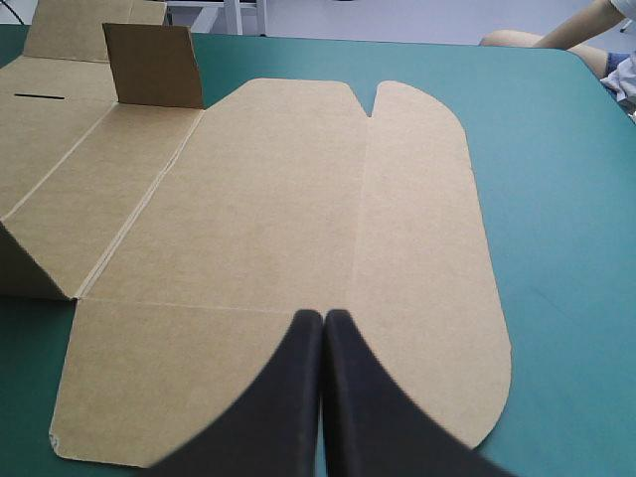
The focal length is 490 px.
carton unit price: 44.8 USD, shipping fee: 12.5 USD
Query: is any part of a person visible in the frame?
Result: Yes, at the top right.
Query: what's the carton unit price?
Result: The carton unit price is 44.8 USD.
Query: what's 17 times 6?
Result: 17 times 6 is 102.
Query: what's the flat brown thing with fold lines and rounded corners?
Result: It's an unfolded cardboard box lying flat.
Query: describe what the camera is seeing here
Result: A flattened brown cardboard box lies on a green tabletop, with dark gripper fingers at the bottom and part of a person at the top right.
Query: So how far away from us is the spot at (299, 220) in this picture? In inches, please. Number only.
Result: 16.1
